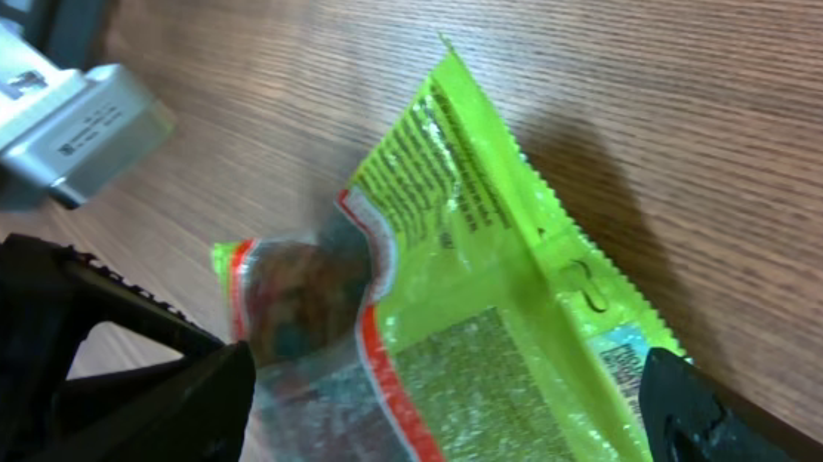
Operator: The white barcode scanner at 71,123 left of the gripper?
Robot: Yep.
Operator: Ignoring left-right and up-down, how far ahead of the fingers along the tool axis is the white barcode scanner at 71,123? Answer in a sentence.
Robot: Along the tool axis, the white barcode scanner at 71,123 sits beyond the tool tip by 59 millimetres.
